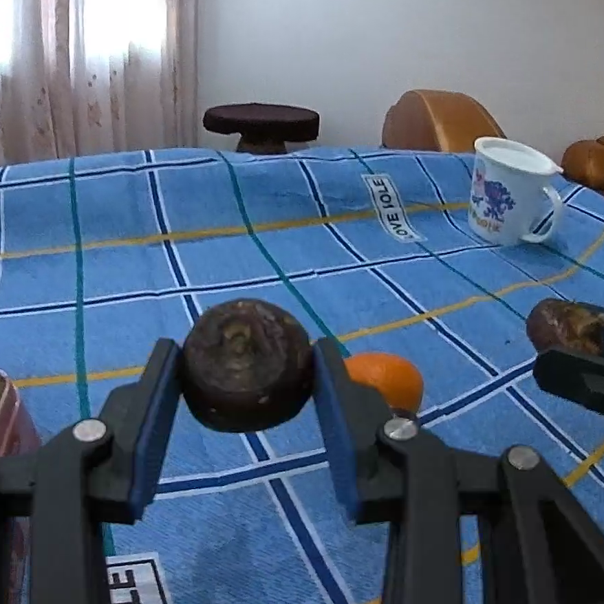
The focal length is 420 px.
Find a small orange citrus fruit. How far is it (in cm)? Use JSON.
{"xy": [393, 374], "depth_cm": 18.5}
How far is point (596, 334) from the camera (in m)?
0.116
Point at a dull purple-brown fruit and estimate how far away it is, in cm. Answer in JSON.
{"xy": [247, 374], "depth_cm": 10.6}
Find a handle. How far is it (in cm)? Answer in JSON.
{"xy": [549, 191], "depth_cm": 34.4}
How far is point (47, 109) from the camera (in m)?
1.241
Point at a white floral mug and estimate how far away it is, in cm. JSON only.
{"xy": [511, 175], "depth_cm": 35.4}
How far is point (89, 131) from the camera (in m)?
1.575
